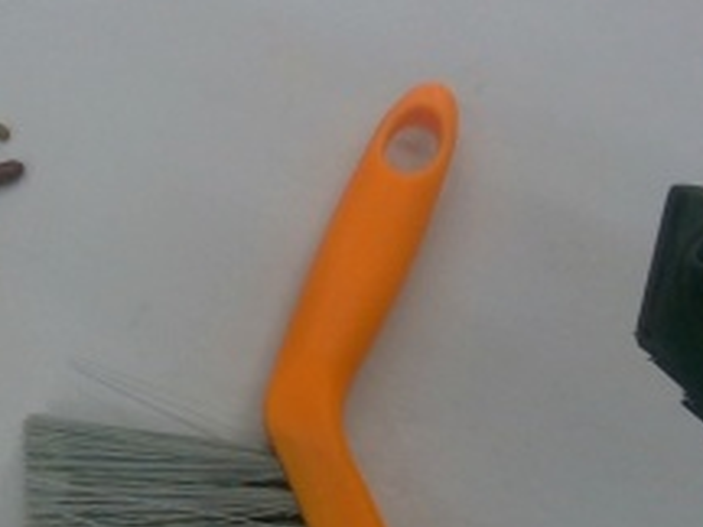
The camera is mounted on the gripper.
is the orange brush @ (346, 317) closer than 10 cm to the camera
No.

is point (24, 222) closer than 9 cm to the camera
No.

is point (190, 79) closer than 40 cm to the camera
Yes.

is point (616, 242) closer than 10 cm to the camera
No.

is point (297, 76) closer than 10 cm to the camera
No.

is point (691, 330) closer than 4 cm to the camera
No.

